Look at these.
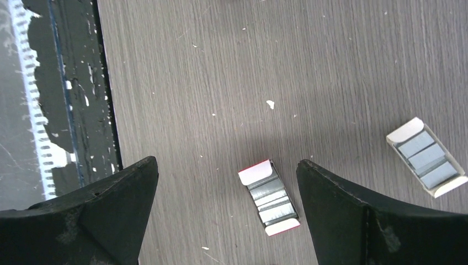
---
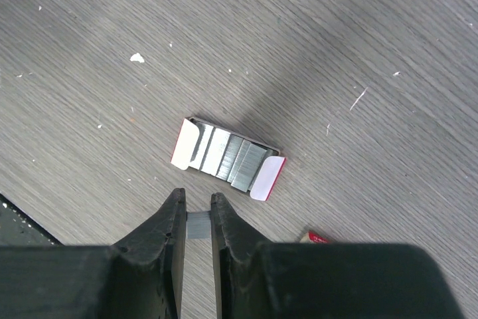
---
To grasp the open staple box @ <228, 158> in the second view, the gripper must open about 3.5 centimetres.
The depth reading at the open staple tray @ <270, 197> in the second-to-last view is 24.6 centimetres.
